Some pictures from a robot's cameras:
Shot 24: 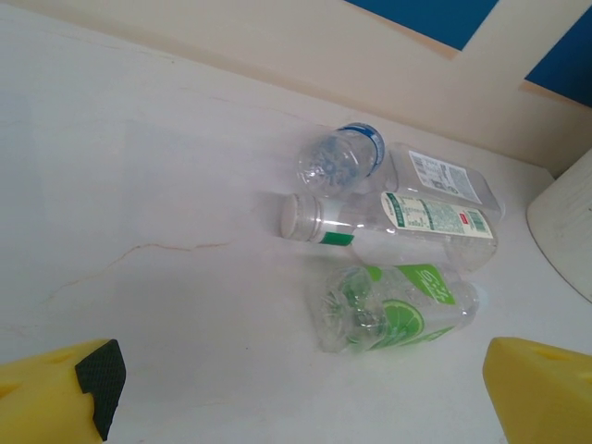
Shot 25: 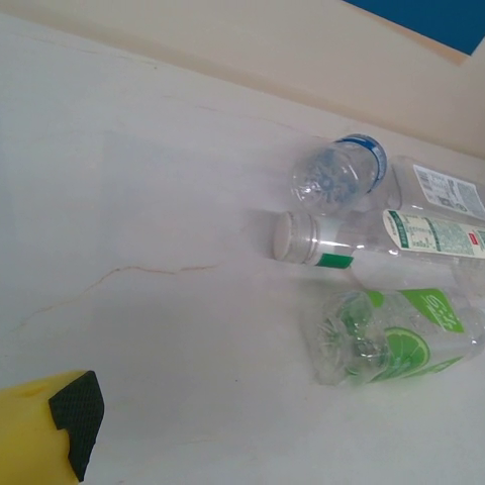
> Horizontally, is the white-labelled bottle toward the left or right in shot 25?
right
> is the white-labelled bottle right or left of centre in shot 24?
right
